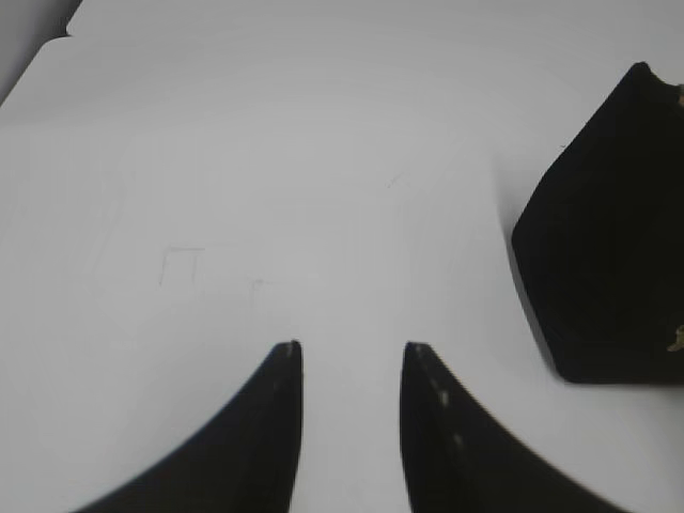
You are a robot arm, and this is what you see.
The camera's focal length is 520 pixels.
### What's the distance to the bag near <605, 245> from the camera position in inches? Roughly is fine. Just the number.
12

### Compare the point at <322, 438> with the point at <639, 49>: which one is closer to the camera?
point at <322, 438>

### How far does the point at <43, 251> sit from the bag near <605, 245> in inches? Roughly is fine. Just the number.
15

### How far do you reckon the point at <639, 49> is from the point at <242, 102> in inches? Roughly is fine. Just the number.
19

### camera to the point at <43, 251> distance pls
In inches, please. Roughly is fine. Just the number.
15

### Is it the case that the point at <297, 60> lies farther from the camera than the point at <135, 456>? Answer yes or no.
yes

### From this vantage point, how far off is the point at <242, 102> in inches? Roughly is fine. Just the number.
20

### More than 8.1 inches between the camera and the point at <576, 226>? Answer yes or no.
yes

